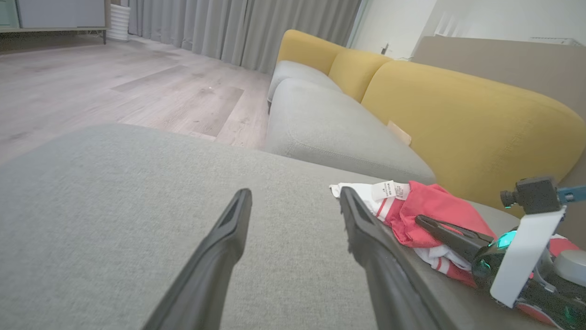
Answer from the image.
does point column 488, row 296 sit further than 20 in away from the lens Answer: Nope.
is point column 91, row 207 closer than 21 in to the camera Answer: Yep.
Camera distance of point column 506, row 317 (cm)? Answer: 24.7 cm.
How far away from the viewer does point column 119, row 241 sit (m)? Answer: 0.203 m.
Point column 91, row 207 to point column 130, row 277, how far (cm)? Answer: 10.1 cm.
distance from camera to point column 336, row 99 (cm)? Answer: 126.1 cm.
